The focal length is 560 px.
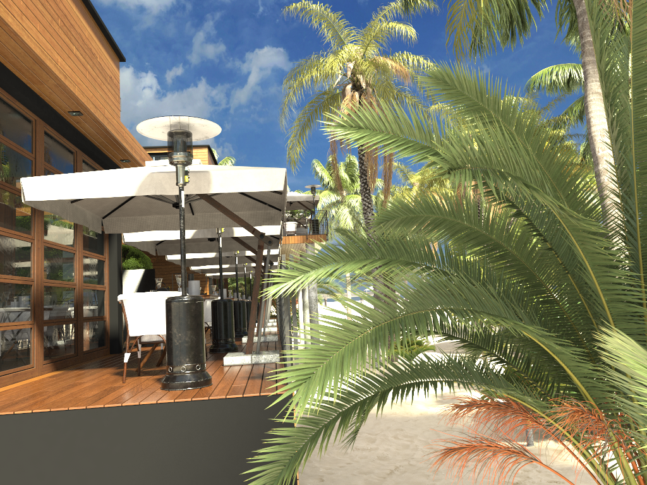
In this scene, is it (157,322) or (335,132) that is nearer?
(335,132)

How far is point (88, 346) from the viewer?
763 cm

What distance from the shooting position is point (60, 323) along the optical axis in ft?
21.9

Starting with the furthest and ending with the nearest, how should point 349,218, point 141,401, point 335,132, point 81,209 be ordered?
1. point 349,218
2. point 81,209
3. point 141,401
4. point 335,132

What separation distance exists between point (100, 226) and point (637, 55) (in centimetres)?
638

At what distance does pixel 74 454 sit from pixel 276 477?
1.50 m

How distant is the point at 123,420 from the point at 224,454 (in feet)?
2.38

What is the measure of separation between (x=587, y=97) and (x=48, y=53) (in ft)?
30.9

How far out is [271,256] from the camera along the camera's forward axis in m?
14.3

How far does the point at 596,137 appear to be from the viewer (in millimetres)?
10483

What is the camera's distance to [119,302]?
562cm

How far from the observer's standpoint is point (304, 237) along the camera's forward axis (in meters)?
22.7

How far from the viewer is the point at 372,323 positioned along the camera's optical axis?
9.29 ft

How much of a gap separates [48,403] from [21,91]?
3213 mm

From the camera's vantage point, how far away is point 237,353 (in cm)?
630

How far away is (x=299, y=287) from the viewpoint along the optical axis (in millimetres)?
4113

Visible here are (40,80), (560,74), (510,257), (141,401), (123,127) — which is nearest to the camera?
(141,401)

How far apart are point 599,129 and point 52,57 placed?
930 cm

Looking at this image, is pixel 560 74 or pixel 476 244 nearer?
pixel 476 244

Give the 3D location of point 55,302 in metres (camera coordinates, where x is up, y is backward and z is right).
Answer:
(-0.83, -6.58, -3.14)

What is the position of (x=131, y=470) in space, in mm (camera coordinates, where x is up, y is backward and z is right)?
(-1618, -3790, -1297)

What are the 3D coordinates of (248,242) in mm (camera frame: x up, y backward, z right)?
(-202, -10893, -1456)

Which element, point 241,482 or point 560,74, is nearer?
point 241,482
